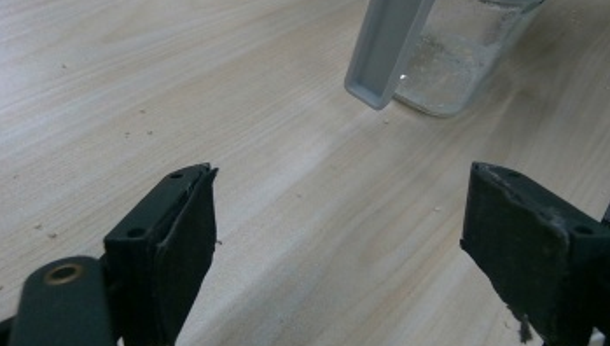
Prompt: please estimate depth for the point at x=523, y=219
Response: It's 75 mm away.

Prompt: the point at x=6, y=310 or the point at x=331, y=6 nearer to camera
Response: The point at x=6, y=310 is closest.

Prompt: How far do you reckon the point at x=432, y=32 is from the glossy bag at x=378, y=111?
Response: I can't spot any glossy bag.

Prompt: Point to the container, then give the depth in millimetres.
Response: x=465, y=46, 166 mm

